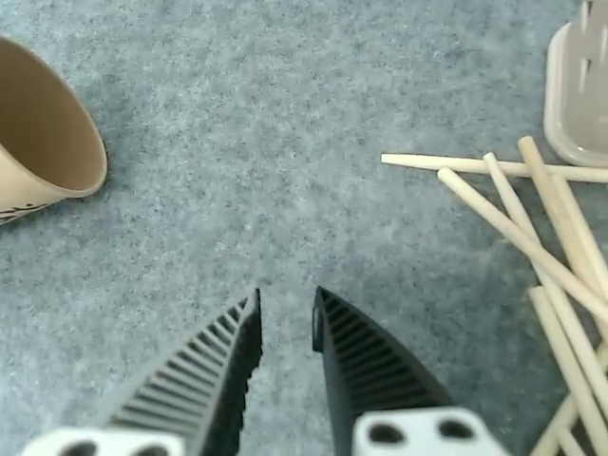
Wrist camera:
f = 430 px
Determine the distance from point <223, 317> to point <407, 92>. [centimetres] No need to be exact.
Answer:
13 cm
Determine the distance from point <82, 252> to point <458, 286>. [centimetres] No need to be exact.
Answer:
16 cm
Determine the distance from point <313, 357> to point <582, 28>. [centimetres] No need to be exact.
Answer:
16 cm
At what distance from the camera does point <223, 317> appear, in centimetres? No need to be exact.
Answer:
11 cm
